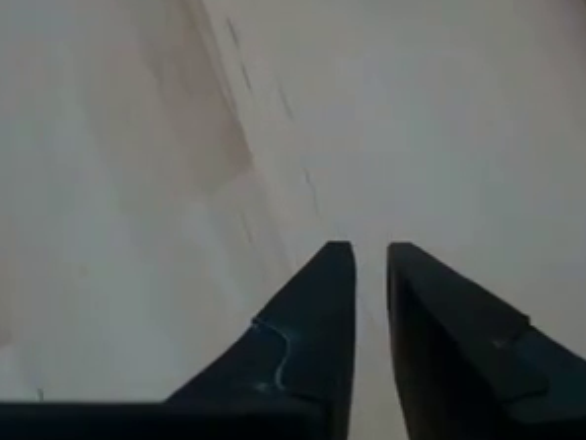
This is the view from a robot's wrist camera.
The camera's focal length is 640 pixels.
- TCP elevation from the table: 7.0 centimetres
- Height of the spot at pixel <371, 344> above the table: 0.0 centimetres
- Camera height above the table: 18.0 centimetres
